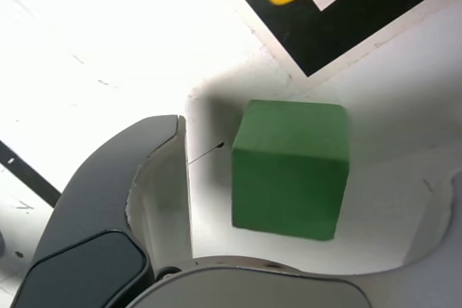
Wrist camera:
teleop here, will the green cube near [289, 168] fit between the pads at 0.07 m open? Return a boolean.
True

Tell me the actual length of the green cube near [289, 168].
Around 5.4 cm

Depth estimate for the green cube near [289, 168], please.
Around 11.9 cm

